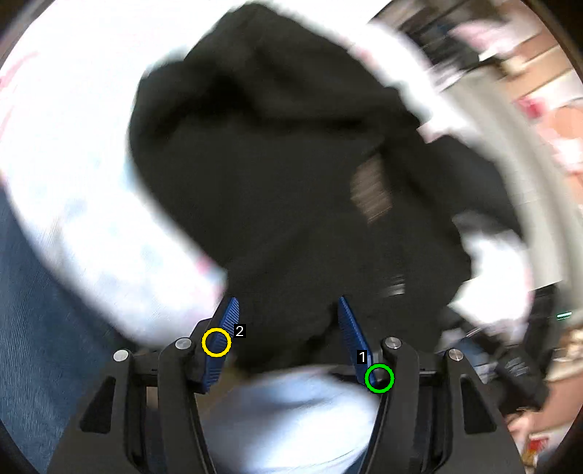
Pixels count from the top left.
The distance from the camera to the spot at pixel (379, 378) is 61 millimeters.
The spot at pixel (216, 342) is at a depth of 79 millimeters.
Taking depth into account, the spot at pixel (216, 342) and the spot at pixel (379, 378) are 62 millimeters apart.
